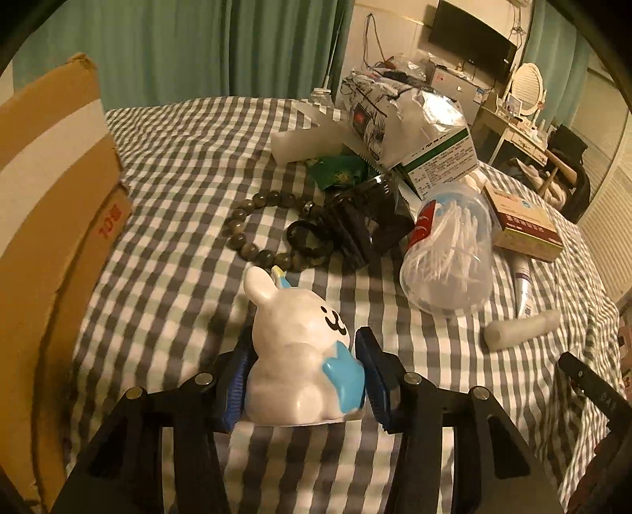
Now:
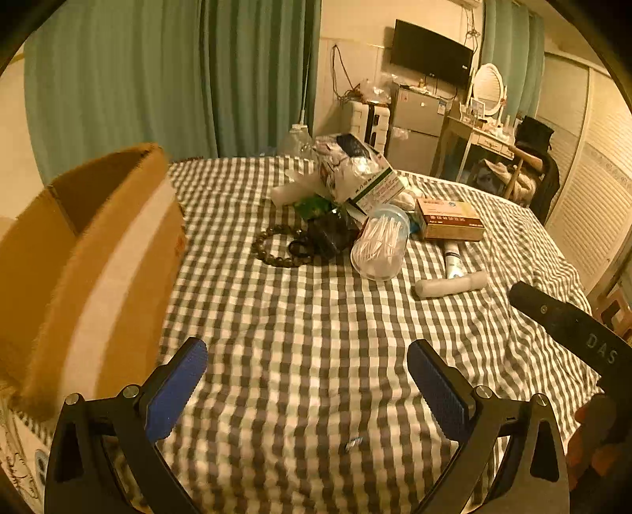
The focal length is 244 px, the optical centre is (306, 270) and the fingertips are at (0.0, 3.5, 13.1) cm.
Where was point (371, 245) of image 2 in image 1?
[435, 252]
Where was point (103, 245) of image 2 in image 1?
out of view
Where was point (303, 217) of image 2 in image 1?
[318, 183]
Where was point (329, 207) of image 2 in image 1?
[364, 172]
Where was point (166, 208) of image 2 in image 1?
[83, 153]
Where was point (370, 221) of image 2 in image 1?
[434, 208]
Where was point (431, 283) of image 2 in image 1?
[511, 327]
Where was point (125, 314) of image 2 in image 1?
out of view
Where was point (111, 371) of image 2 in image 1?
out of view
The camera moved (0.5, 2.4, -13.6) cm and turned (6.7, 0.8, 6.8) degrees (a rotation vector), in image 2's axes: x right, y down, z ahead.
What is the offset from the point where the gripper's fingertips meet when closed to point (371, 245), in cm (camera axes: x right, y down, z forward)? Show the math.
Same point in image 1: (435, 252)
Lens distortion: too large to triangulate
Depth ≈ 26.7 cm
Right of the camera ≈ 7.3 cm
Down from the camera ≈ -2.8 cm
Offset = (right, down, depth) − fingertips = (7.3, -2.8, 26.7) − (0.0, 3.5, 13.1) = (7.3, -6.3, 13.6) cm
Would closing now pinch that exact spot? no
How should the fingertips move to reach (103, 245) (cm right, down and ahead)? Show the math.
Same point in image 1: out of view, so can't triangulate
Depth ≈ 12.0 cm
Right of the camera ≈ -13.5 cm
Down from the camera ≈ -1.7 cm
Offset = (right, down, depth) − fingertips = (-13.5, -1.7, 12.0) − (0.0, 3.5, 13.1) = (-13.5, -5.2, -1.1) cm
Would closing now pinch that exact spot? no
